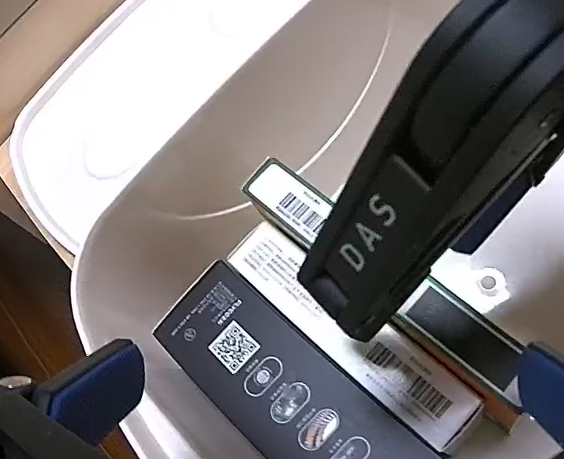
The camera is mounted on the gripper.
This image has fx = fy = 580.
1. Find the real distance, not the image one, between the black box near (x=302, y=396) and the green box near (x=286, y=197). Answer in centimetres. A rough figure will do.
about 8 centimetres
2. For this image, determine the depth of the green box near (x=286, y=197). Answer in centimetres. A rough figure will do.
about 23 centimetres
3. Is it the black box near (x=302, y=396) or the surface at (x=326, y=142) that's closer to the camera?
the black box near (x=302, y=396)
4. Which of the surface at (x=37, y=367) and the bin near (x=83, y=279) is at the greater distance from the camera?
the surface at (x=37, y=367)
